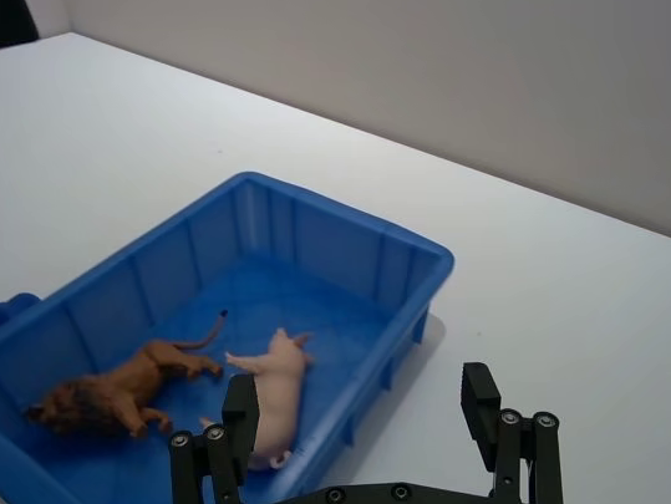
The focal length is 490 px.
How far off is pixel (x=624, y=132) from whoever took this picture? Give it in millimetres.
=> 444 millimetres
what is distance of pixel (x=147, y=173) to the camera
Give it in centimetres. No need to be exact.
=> 50 centimetres
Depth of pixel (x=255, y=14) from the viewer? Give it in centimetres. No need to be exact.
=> 60 centimetres
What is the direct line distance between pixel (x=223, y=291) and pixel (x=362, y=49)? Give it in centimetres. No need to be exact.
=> 33 centimetres
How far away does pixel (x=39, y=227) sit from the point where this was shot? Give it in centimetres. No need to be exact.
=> 43 centimetres
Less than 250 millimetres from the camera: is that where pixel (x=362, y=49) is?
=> no
